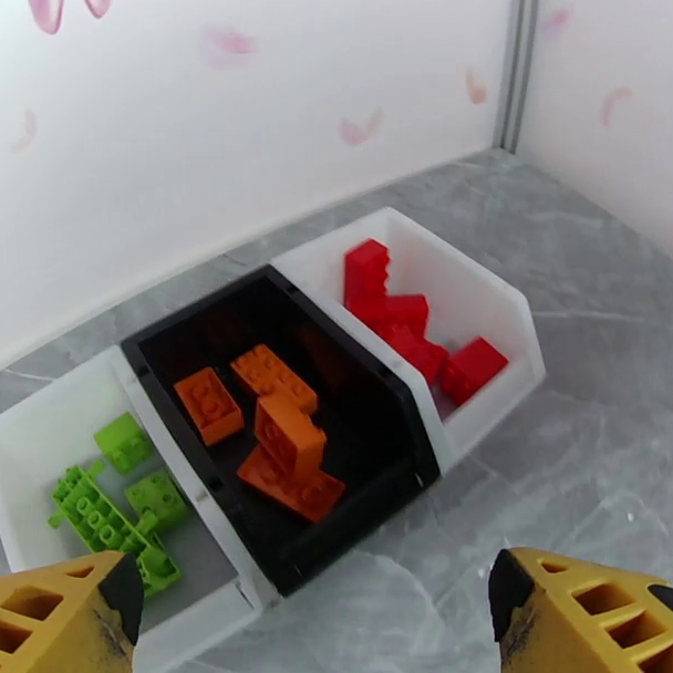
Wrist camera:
To protect a centred gripper from the orange lego at pixel column 207, row 401, on which side should a bumper pad go, left or right? Answer in JSON.
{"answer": "left"}
If a robot asked for the rightmost of the orange lego at pixel column 207, row 401 and the orange brick at pixel column 311, row 498 picked the orange lego at pixel column 207, row 401, did it make a mistake? Answer in JSON.
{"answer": "yes"}
If the orange brick at pixel column 311, row 498 were turned to face toward the green lego at pixel column 121, row 439, which way would it face in the image, left or right? Answer in JSON.
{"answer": "left"}
